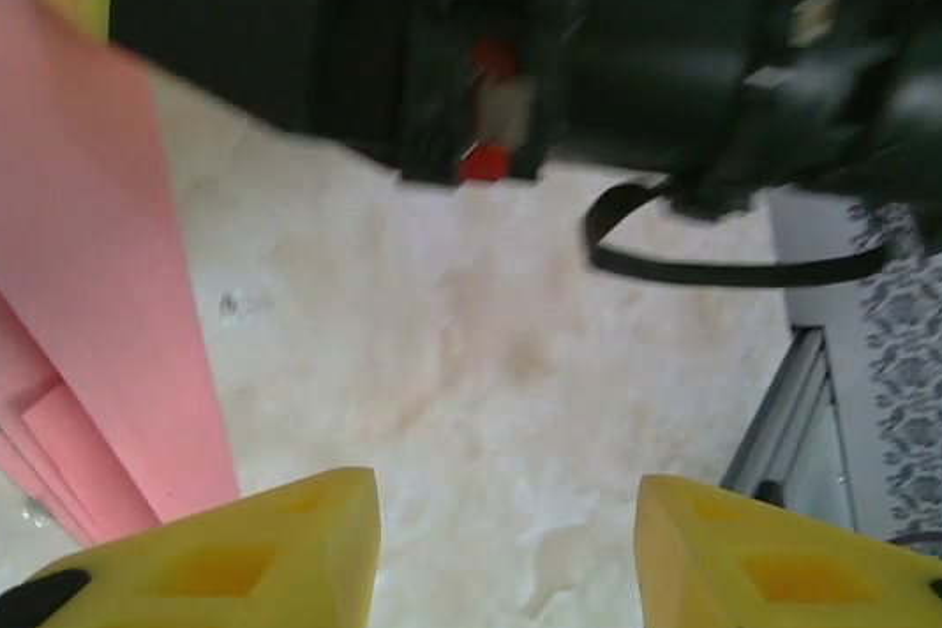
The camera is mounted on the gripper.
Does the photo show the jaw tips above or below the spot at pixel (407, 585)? above
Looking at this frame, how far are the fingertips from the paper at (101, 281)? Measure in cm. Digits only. 9.9
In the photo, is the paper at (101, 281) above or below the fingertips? above
